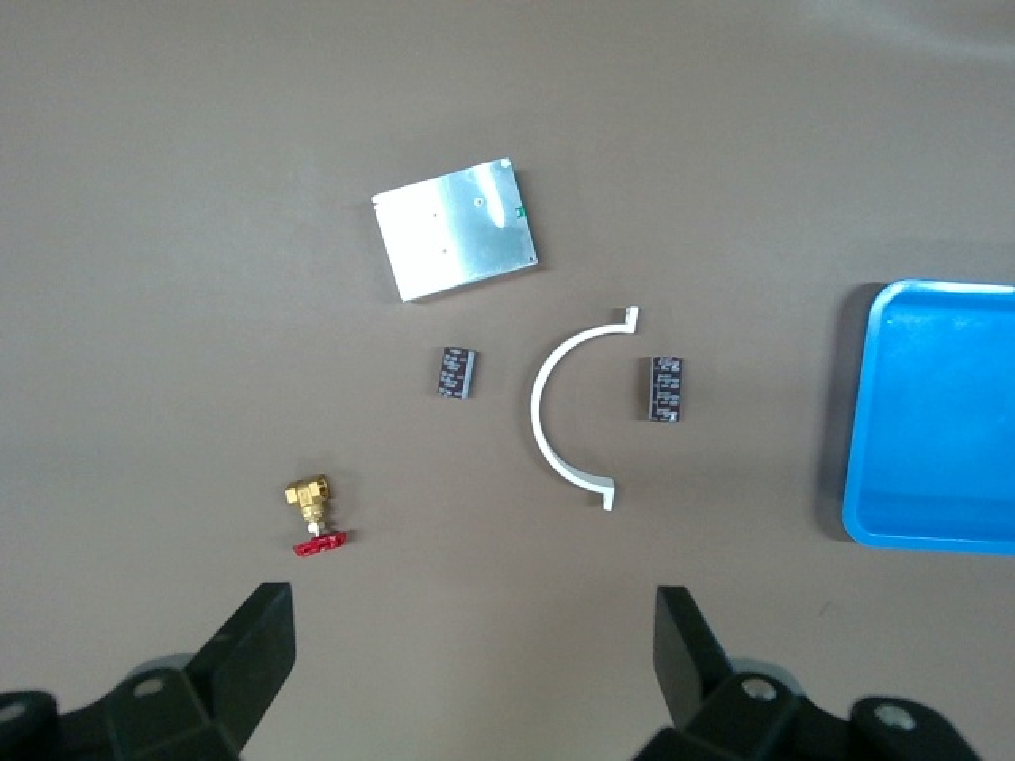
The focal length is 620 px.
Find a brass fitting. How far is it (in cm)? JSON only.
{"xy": [311, 492], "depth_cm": 60.6}
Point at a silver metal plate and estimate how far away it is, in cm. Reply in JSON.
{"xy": [452, 229], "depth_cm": 56.0}
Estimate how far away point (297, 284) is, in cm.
60.4
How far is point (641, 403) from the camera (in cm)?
61.8
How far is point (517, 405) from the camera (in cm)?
61.9
